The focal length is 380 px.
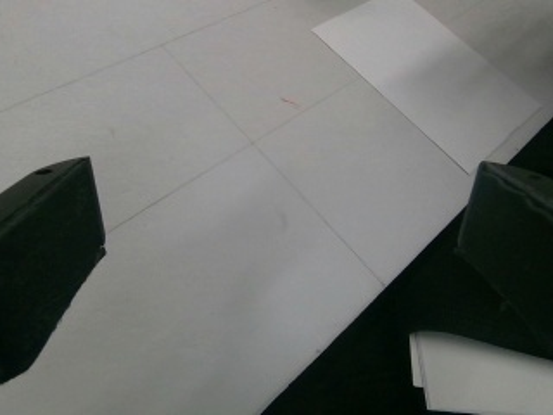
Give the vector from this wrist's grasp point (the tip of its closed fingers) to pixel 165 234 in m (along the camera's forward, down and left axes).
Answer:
(0.074, 0.018, 0.054)

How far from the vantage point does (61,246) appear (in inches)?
2.86

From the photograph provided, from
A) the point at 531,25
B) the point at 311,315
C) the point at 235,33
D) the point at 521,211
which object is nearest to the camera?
the point at 521,211

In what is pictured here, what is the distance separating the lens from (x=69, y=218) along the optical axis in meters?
0.075

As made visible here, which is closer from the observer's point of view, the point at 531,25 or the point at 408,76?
the point at 408,76

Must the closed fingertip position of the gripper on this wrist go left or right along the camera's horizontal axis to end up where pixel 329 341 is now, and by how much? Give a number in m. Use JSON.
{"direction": "right", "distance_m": 0.026}

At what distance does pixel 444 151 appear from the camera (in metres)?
0.249

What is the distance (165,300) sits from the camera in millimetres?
168

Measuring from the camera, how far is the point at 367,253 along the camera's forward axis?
0.203 meters

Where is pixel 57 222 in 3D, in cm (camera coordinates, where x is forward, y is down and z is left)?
(7.1, 0.3, 4.3)

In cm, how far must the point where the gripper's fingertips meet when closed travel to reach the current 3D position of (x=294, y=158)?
11.6

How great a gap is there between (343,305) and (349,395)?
0.040m

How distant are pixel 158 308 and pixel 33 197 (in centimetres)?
11.1

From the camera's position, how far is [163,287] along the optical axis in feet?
0.560

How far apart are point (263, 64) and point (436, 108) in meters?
0.123

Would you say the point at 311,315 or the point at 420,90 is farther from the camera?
the point at 420,90

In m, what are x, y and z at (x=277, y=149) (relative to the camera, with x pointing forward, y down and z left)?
(0.220, -0.034, 0.000)

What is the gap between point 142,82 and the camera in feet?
0.723

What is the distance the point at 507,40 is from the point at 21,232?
1.244ft

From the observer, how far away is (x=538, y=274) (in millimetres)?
66

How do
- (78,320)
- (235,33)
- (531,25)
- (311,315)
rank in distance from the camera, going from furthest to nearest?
(531,25) → (235,33) → (311,315) → (78,320)

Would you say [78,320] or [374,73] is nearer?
[78,320]

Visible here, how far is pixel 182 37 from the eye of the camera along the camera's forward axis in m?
0.244

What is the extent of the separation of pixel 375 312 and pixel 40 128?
0.199 meters

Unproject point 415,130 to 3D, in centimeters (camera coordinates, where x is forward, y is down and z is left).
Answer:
(25.2, -5.1, -9.1)

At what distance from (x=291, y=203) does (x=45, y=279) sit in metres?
0.148

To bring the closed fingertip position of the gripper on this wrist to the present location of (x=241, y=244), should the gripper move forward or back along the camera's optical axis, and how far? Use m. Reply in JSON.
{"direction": "forward", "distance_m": 0.081}
